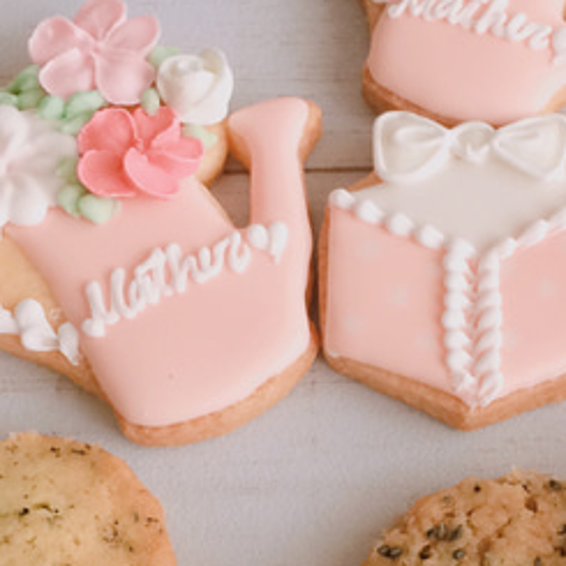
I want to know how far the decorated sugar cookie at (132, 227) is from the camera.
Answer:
about 27.6 cm
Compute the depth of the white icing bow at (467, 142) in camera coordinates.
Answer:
about 28.0 cm
